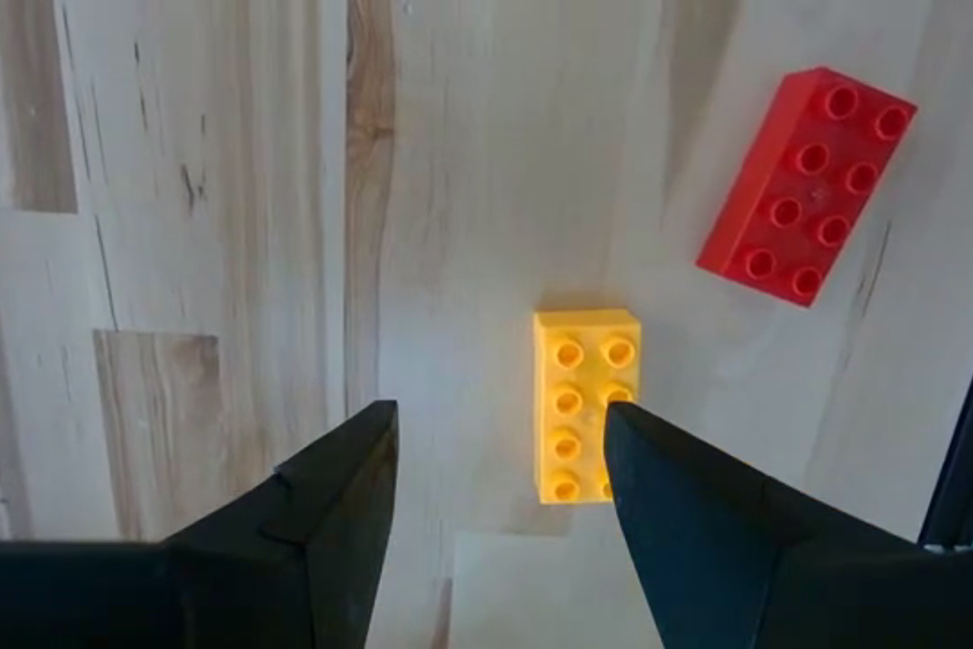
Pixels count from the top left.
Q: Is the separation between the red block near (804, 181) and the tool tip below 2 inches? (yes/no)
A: no
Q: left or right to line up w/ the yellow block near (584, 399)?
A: right
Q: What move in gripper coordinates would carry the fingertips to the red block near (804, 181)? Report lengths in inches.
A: right by 3.5 inches; up by 1.5 inches; forward by 3.0 inches
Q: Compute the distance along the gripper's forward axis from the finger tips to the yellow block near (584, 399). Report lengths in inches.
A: 2.8 inches
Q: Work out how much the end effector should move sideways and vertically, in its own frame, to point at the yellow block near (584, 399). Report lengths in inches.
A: right by 1.2 inches; down by 1.2 inches
